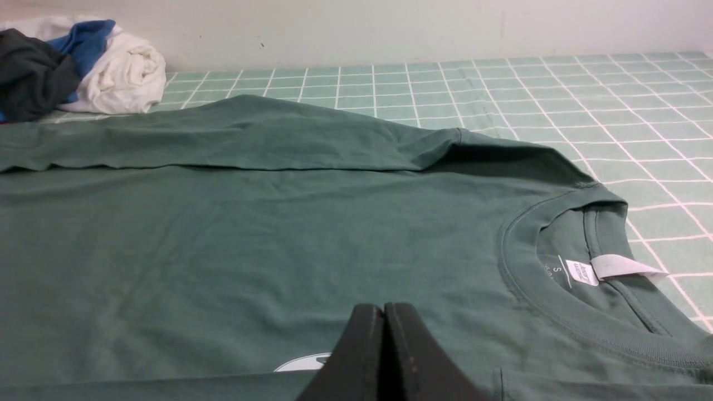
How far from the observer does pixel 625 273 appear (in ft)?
1.156

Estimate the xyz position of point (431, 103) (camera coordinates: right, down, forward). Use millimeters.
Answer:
(80, -131, 624)

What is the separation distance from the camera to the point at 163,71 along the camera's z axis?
72.3 centimetres

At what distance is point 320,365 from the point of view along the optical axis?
30.2cm

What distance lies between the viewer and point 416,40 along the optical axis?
0.744 m

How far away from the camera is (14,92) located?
0.589 m

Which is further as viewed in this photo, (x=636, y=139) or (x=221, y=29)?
(x=221, y=29)

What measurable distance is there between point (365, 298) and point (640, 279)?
19.0 cm

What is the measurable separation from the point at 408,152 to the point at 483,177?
85 millimetres

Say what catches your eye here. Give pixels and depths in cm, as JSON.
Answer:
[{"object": "white neck label", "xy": [618, 265], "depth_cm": 35.9}, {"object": "ribbed collar", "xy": [518, 279], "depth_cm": 35.4}]

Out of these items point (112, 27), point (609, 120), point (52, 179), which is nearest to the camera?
point (52, 179)

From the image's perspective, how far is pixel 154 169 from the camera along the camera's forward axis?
1.614 ft

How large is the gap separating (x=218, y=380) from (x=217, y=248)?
128mm

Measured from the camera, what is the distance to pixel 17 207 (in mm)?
443

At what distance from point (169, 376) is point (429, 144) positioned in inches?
12.65

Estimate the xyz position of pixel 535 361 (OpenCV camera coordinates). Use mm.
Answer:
(99, 89, 297)

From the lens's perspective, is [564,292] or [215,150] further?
[215,150]

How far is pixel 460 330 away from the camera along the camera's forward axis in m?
0.319
